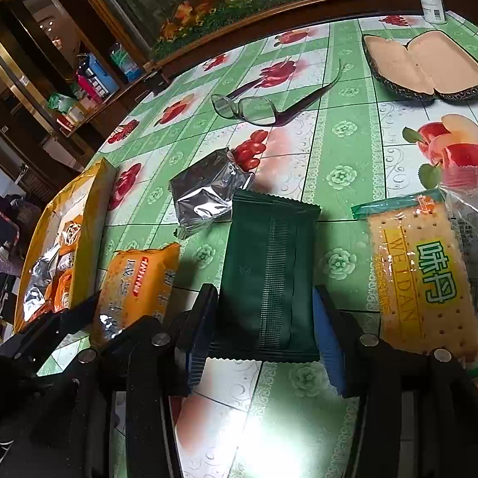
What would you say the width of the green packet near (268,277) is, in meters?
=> I'd estimate 0.043m.
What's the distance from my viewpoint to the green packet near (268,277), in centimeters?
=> Around 11.8cm.
